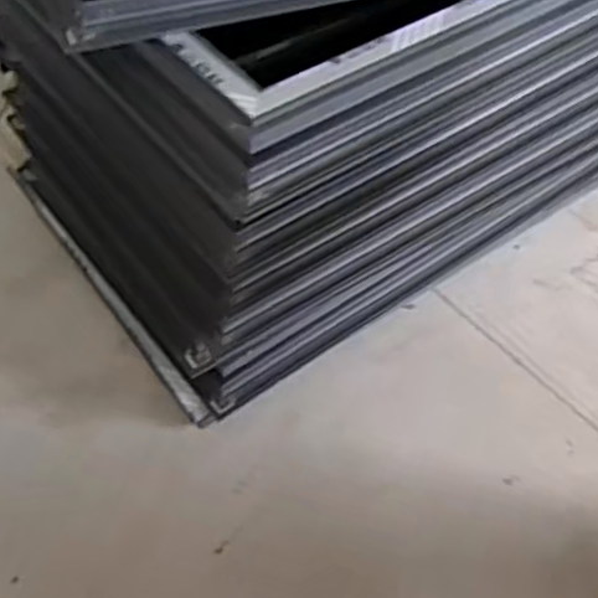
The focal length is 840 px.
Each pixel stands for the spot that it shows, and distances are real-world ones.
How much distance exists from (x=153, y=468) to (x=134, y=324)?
0.617ft

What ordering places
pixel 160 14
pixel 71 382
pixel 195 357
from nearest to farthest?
pixel 160 14, pixel 195 357, pixel 71 382

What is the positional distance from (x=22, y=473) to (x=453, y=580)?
545 millimetres

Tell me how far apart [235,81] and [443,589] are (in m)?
0.640

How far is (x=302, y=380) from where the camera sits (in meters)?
1.164

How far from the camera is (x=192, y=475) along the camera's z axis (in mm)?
1098

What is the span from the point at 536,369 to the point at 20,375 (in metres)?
0.730

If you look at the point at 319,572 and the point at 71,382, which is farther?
the point at 71,382

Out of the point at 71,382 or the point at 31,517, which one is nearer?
the point at 31,517

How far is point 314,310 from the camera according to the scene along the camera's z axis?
1070mm

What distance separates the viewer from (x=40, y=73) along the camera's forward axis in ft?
3.123

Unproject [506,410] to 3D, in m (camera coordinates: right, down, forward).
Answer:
(0.284, 0.150, 1.163)

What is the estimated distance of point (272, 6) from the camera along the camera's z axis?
858 mm

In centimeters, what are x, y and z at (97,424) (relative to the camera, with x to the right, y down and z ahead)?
(-26.6, 16.5, 113.1)

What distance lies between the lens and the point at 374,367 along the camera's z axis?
119.7 centimetres

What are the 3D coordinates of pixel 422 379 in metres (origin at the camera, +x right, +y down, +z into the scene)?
(0.174, 0.111, 1.194)

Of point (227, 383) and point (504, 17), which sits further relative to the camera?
point (227, 383)

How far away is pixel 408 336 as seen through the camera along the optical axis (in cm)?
123.9

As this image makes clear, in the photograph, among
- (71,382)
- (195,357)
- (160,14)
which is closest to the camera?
(160,14)

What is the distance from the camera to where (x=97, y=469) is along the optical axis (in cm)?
109.4

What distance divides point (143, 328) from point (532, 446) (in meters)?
0.534

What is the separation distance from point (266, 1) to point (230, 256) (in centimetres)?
27.4

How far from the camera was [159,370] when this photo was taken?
3.663ft
